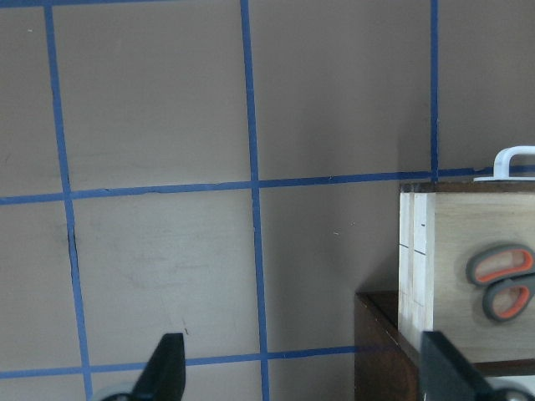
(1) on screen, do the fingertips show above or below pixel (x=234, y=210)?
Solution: below
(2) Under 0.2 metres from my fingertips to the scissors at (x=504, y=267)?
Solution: no
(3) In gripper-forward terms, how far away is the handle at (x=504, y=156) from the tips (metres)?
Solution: 0.216 metres
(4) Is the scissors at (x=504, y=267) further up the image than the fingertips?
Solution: yes
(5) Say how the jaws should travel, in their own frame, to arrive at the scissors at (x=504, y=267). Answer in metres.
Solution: right by 0.232 metres; down by 0.036 metres; forward by 0.238 metres
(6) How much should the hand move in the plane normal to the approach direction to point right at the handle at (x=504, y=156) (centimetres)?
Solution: right by 21.1 centimetres; up by 7.8 centimetres
